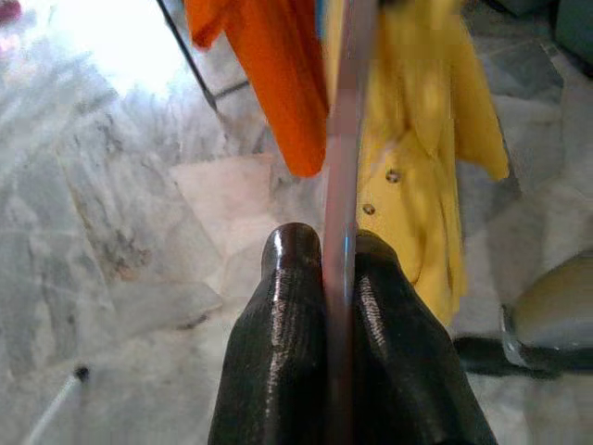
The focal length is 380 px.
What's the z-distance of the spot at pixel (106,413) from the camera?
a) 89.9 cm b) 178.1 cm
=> a)
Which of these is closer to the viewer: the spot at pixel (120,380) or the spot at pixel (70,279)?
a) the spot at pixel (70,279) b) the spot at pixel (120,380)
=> b)
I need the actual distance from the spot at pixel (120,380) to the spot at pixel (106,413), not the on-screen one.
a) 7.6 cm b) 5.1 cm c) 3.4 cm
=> a)
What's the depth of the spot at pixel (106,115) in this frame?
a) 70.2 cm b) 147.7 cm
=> b)
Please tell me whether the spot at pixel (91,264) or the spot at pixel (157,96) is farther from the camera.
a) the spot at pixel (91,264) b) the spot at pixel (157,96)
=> b)
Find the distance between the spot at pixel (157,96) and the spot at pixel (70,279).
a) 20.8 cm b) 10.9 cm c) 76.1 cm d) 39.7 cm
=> c)
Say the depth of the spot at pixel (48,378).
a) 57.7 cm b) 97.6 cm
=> b)
